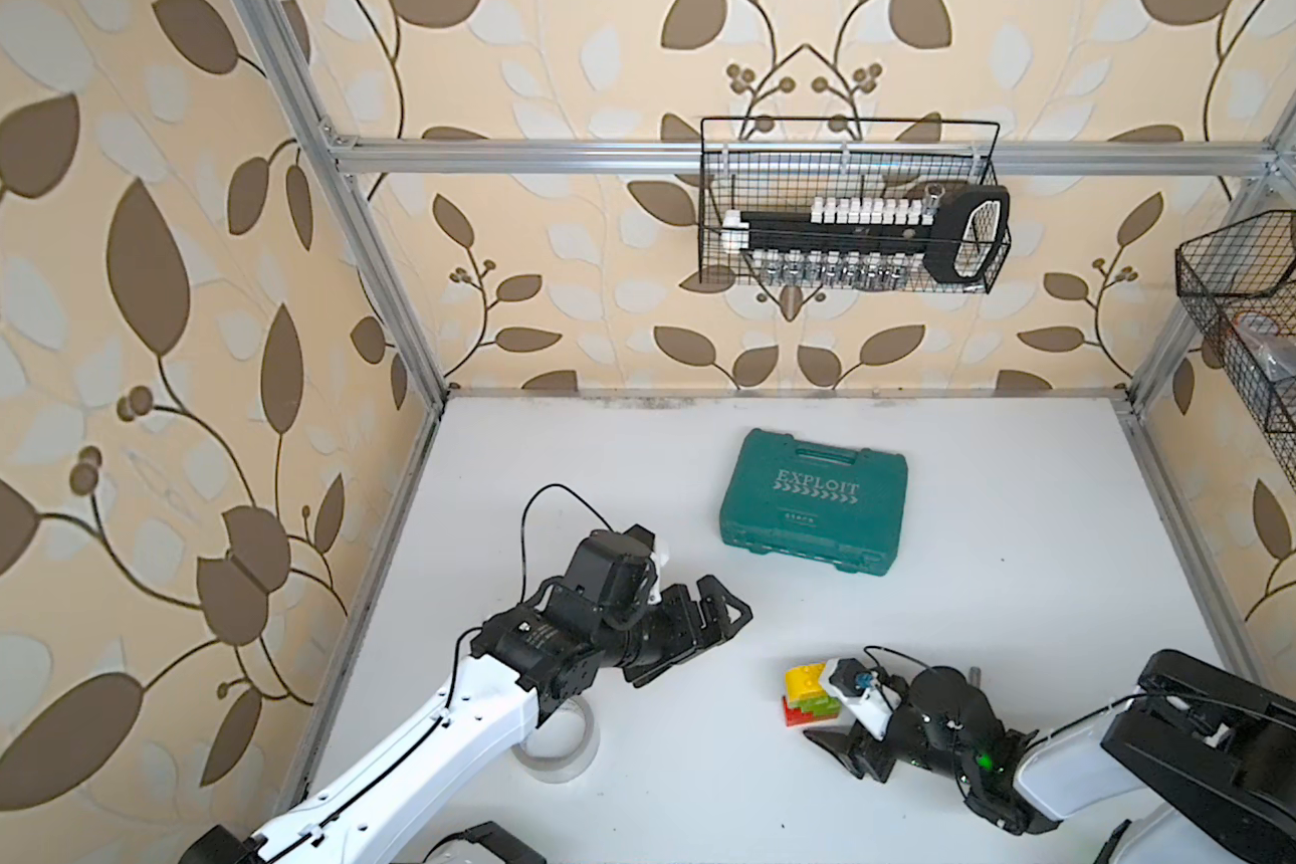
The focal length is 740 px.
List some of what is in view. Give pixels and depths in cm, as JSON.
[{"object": "green tool case", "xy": [845, 507], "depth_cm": 103.2}, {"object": "black socket set rail", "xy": [957, 232], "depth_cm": 85.2}]
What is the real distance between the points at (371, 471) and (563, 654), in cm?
63.2
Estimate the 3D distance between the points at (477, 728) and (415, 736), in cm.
3.9
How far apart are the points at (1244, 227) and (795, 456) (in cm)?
61.2
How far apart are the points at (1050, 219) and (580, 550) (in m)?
0.800
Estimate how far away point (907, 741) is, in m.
0.770
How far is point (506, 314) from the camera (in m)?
1.141
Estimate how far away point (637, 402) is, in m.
1.223
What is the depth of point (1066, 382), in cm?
124.6
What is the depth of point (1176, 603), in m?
1.004
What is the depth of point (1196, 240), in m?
0.849
